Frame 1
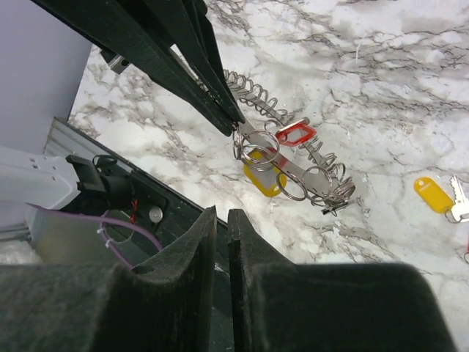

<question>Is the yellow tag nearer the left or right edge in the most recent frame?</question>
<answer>Right.</answer>
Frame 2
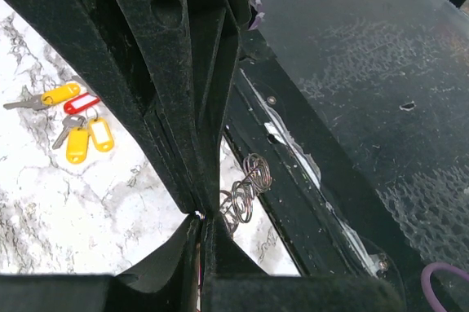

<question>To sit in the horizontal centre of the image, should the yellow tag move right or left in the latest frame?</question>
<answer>Right.</answer>
